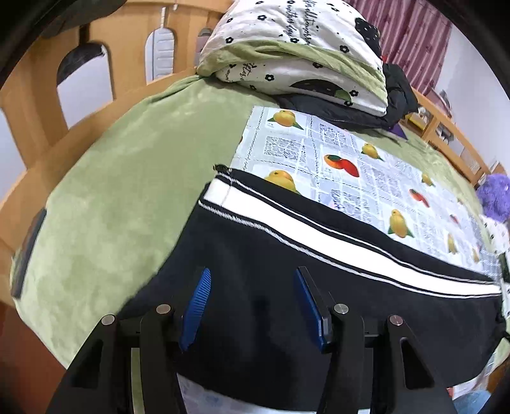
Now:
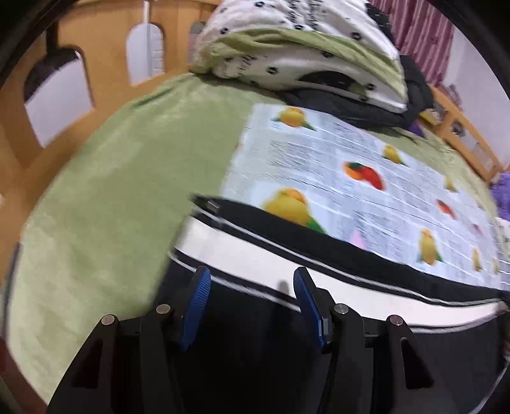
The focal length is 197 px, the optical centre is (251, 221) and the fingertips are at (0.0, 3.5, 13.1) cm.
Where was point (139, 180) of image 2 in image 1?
[160, 159]
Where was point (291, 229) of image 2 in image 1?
[285, 193]
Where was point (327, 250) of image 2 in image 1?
[312, 209]
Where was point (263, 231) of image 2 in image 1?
[261, 191]
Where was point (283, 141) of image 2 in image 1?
[277, 137]
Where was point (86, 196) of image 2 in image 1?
[114, 170]
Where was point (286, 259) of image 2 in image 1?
[277, 209]
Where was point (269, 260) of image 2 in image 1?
[265, 208]
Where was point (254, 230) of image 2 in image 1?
[255, 190]
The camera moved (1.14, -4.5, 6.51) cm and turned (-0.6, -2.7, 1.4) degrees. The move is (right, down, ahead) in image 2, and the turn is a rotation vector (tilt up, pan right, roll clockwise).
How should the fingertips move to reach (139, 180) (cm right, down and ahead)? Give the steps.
Match in image 1: (160, 159)
Lens distortion: too large to triangulate
Depth by eye ≈ 21.9 cm
Right of the camera ≈ -14.4 cm
Down from the camera ≈ -5.3 cm
Offset = (right, down, depth) - fingertips = (-14.4, -5.3, 21.9) - (0.0, 3.5, 13.1) = (-14.4, -8.8, 8.8) cm
Is that point where the fingertips would close? no
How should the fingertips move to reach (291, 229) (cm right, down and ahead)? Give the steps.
Match in image 1: (285, 193)
Lens distortion: small
With the camera's turn undone = (285, 193) rotated by (0.6, 2.7, -1.4) degrees = (294, 190)
Parallax in y = 190 - 229 = -39 px
Pixels from centre = 190 - 221 = -31 px
Depth = (focal length * move down - pixels from centre * move ahead) / parallax = (197 * (-4.5) - (-31) * 6.51) / (-39) = (-886.5 - (-201.81)) / (-39) = -684.69 / (-39) = 17.6 cm
Right of the camera = (x - centre x) * depth / focal length = (291 - 251) * 17.6 / 197 = 3.6 cm
Down from the camera = (y - centre y) * depth / focal length = (229 - 221) * 17.6 / 197 = 0.7 cm
Offset = (right, down, depth) - fingertips = (3.6, 0.7, 17.6) - (0.0, 3.5, 13.1) = (3.6, -2.8, 4.5) cm
Is that point where the fingertips would close? no
